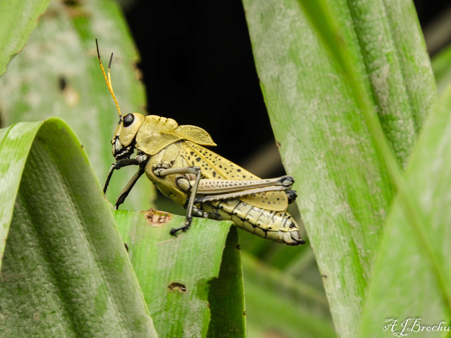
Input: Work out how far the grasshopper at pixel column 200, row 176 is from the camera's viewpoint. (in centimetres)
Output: Depth: 14.2 cm.
